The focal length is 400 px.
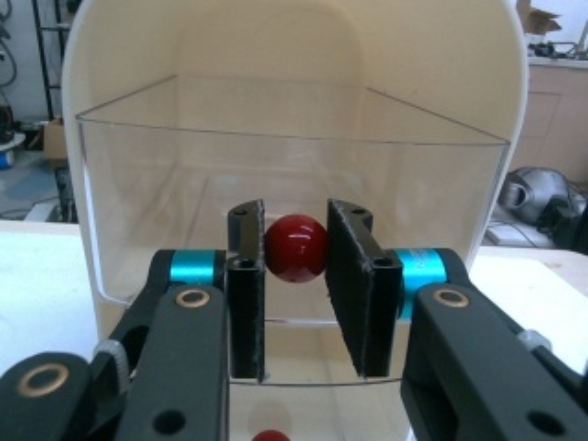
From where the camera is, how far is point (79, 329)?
0.245 metres

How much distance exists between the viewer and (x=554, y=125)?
101.62 inches

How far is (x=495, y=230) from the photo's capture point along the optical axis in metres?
2.075

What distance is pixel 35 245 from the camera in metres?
0.333

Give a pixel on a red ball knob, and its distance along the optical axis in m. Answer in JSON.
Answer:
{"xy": [293, 248], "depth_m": 0.093}

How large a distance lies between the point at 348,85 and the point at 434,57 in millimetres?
96

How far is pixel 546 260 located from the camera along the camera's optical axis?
480 mm

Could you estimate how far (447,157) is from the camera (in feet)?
0.403

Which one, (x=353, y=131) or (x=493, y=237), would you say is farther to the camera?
(x=493, y=237)

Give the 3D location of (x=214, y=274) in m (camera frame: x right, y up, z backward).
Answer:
(-0.016, -0.011, -0.078)

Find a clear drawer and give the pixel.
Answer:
(144,228)

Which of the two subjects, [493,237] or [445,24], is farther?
[493,237]

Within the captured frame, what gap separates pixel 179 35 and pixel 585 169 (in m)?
3.174

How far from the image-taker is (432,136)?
0.169 metres

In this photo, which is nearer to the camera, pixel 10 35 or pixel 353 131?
pixel 353 131

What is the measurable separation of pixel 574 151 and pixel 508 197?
2.768 ft

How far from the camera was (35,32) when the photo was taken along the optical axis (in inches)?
93.42

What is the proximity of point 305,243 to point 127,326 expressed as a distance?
0.044 meters

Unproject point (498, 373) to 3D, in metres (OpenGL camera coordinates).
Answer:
(0.026, -0.020, -0.054)
